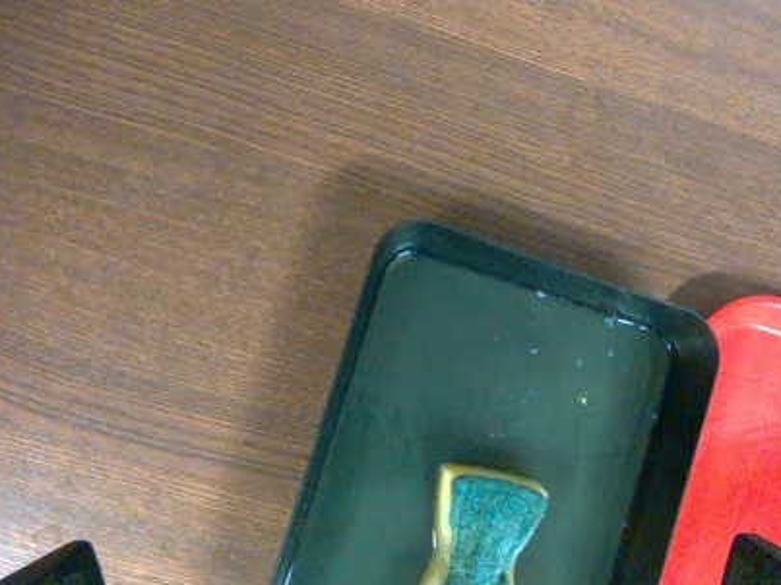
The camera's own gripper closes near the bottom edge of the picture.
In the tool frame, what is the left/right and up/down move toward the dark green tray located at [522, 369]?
Right 2.3in / down 3.6in.
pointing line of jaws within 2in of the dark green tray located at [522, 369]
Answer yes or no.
No.
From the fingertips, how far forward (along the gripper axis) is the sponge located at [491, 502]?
Roughly 7.1in.
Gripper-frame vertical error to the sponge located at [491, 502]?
Down 5.4in.
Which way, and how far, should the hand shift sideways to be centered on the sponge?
Right 1.5in.
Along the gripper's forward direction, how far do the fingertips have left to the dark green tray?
Roughly 9.5in.
